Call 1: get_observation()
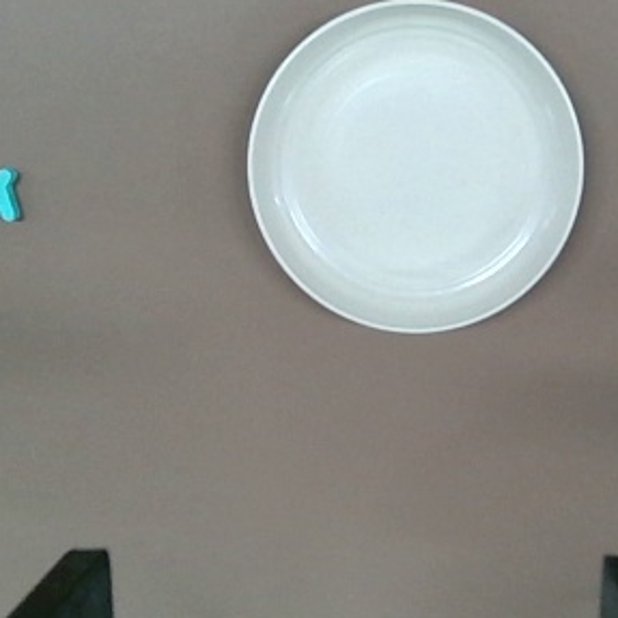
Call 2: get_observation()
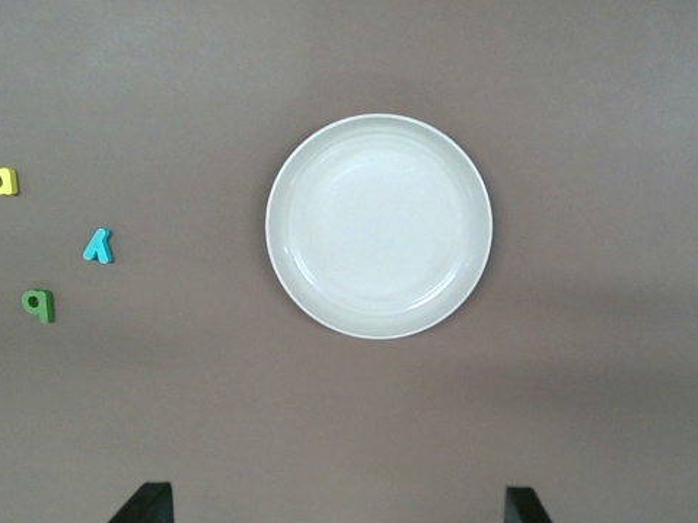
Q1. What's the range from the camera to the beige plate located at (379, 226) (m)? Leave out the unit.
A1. 0.512

